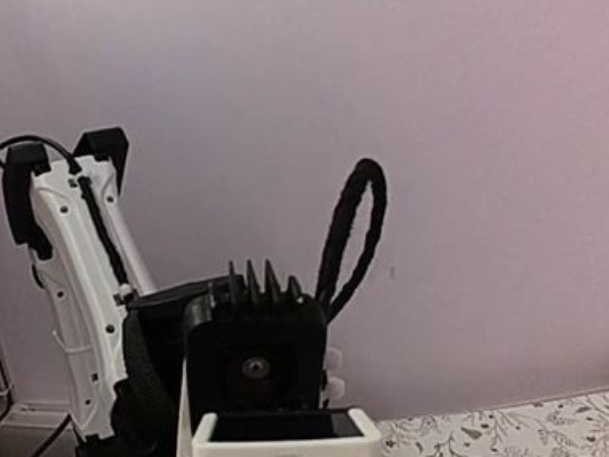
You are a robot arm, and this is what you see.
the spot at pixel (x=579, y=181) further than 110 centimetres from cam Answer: No.
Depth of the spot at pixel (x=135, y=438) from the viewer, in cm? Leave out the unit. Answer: 27.1
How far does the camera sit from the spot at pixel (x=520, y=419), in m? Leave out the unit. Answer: 0.706
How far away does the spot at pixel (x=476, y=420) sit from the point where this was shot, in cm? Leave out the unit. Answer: 71.1
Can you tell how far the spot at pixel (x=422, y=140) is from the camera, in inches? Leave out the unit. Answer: 26.6
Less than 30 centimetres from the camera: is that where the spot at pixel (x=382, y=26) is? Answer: No.
